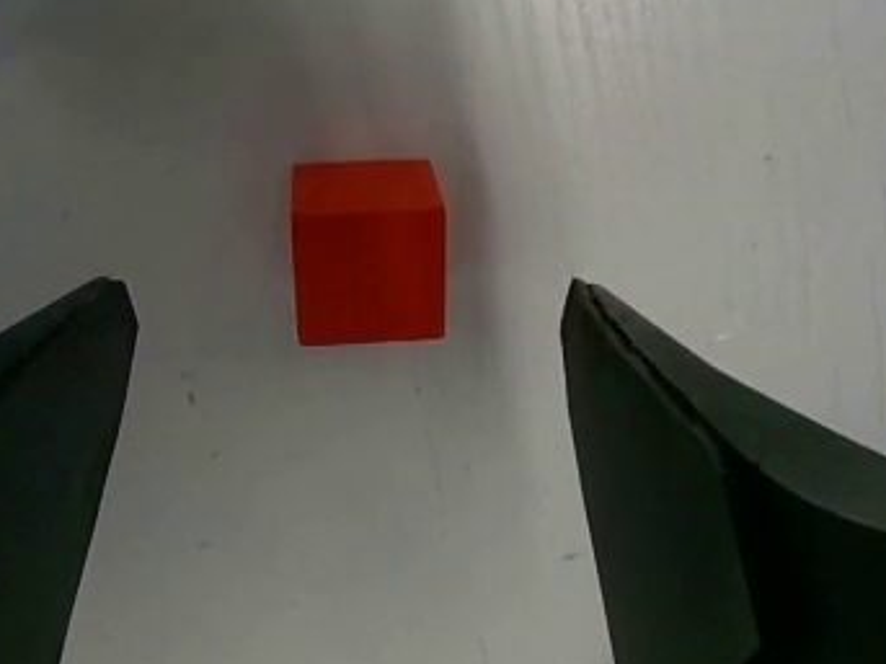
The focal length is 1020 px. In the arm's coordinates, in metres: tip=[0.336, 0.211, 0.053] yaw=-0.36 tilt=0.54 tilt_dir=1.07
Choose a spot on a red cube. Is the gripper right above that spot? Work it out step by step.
Red cube: at (368, 220)
Where the gripper would land: (341, 261)
Error right in the image ≈ 0.005 m
Error up in the image ≈ 0.007 m
Image right, in the arm's axes = (cos(yaw), sin(yaw)) = (cos(-0.36), sin(-0.36)) = (0.936, -0.352)
Image up, in the arm's axes = (-sin(yaw), cos(yaw)) = (0.352, 0.936)
Move = error right · image right + error up · image up = 0.005 · (0.936, -0.352) + 0.007 · (0.352, 0.936) = (0.007, 0.005) m
New position = tip + move = (0.336, 0.211) + (0.007, 0.005) = (0.343, 0.216) m
Distance to move = √(0.007² + 0.005²) = 0.009 m
Lined up (within 0.02 m)? 0.009 < 0.02, so yes
